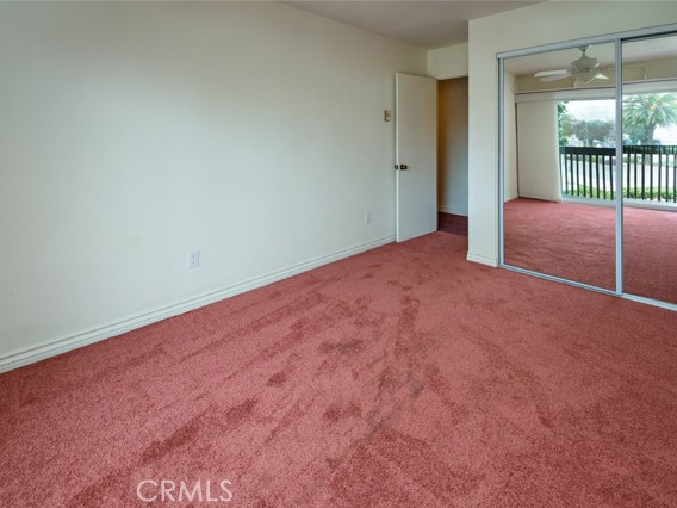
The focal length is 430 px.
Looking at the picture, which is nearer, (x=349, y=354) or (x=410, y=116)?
(x=349, y=354)

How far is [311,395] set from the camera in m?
2.11

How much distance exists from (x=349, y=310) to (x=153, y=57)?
2168 millimetres

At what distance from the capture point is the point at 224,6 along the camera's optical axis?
3137mm

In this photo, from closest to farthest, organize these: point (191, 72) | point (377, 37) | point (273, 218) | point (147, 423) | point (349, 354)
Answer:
point (147, 423)
point (349, 354)
point (191, 72)
point (273, 218)
point (377, 37)

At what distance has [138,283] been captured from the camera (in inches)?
115

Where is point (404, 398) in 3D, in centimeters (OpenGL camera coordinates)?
(32, -70, -206)

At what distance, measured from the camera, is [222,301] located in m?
3.40

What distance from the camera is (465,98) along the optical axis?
247 inches

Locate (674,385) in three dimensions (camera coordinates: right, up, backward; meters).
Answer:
(1.67, -0.66, -2.10)

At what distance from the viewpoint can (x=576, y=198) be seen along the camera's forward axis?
11.6ft

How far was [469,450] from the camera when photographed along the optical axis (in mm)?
1706

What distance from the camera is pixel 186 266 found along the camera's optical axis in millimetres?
3180

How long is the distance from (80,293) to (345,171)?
8.64 feet

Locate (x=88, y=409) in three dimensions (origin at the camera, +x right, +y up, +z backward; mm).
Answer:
(-1200, -748, -2064)

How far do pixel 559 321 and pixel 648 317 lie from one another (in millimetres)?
640

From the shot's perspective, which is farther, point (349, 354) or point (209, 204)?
point (209, 204)

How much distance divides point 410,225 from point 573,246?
1.98 m

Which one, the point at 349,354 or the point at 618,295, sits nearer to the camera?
the point at 349,354

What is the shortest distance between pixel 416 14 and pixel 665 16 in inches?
73.7

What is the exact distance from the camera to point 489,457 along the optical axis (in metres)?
1.66

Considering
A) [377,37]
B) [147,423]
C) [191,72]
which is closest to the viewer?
[147,423]

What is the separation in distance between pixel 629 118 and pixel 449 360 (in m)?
2.32
